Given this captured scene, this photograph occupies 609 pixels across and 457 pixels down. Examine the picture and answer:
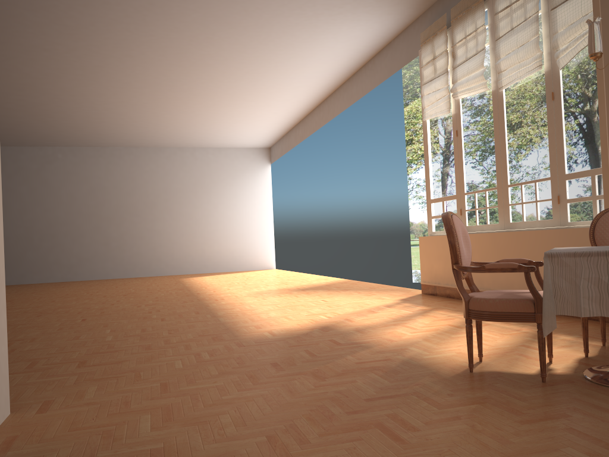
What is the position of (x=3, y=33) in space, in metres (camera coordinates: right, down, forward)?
(-4.32, -2.89, 7.58)

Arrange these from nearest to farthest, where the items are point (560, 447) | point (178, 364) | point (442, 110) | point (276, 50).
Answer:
point (560, 447) < point (178, 364) < point (442, 110) < point (276, 50)

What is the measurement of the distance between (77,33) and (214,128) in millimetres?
6627

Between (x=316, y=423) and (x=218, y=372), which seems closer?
(x=316, y=423)

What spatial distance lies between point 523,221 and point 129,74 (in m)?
7.32

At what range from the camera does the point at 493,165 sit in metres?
6.01

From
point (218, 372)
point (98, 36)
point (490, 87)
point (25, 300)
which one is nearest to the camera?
point (218, 372)

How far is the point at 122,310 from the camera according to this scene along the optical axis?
7.03 meters

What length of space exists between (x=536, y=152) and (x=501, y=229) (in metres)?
0.97

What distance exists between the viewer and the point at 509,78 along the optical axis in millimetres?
5596

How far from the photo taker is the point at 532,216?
5.43m

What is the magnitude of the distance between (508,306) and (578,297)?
392 mm

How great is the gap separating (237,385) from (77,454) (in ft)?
3.43

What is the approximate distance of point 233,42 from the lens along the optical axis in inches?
327

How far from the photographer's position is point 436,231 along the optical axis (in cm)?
728

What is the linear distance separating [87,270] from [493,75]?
526 inches

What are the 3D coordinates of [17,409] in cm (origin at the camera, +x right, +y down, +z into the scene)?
(-146, 89, 269)

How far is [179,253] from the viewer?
16.5 meters

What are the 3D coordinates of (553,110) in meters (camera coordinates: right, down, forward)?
(2.40, -1.19, 5.07)

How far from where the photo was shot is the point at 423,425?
219cm

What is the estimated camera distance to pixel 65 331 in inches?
213

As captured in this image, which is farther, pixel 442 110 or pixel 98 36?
pixel 98 36

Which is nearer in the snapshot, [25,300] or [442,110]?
[442,110]
